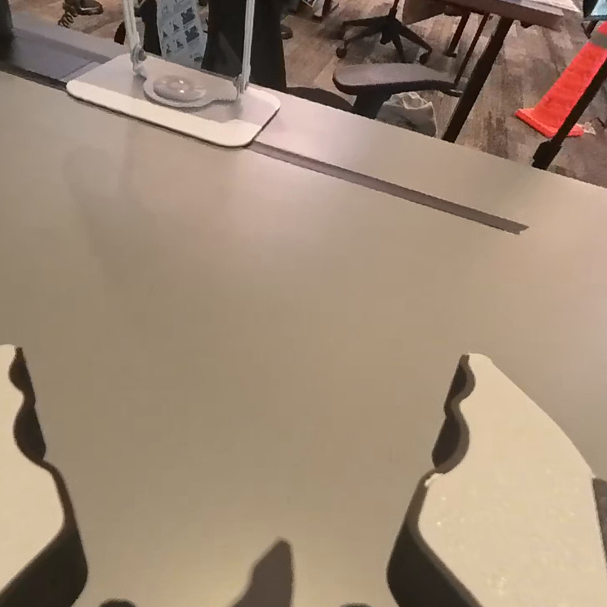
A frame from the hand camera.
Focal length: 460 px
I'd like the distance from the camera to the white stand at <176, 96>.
Approximately 559 mm.

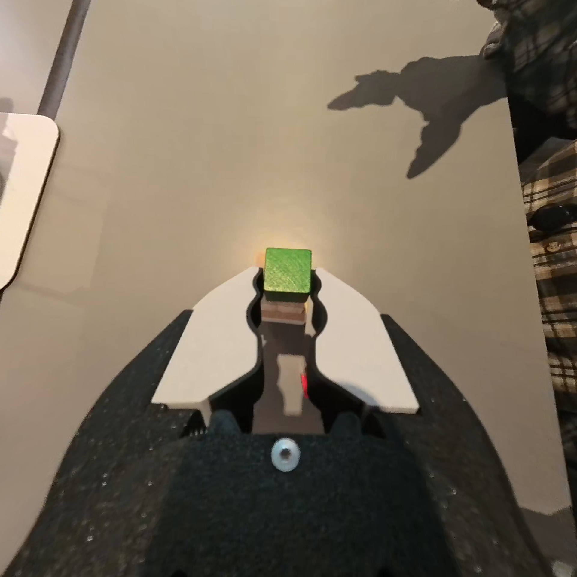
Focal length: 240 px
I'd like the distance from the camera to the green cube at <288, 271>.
Approximately 127 mm.

